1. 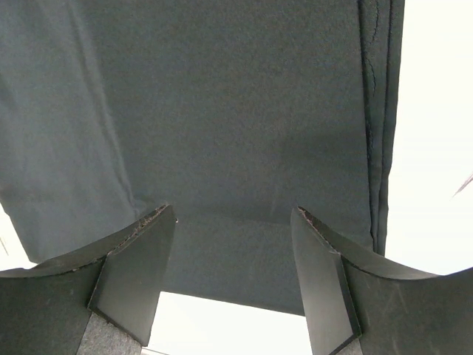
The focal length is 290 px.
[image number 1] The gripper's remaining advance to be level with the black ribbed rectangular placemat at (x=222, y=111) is 109 millimeters.
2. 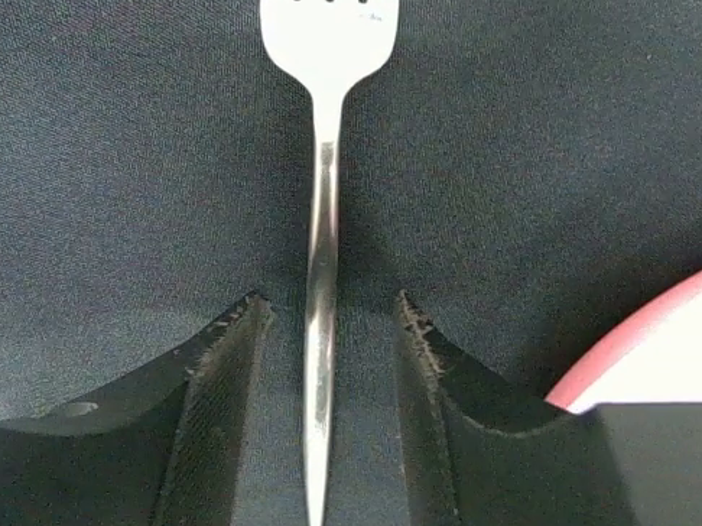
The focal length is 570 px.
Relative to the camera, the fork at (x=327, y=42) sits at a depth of 109 millimeters.
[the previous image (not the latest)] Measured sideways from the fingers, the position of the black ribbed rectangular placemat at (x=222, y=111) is 12 millimeters left.
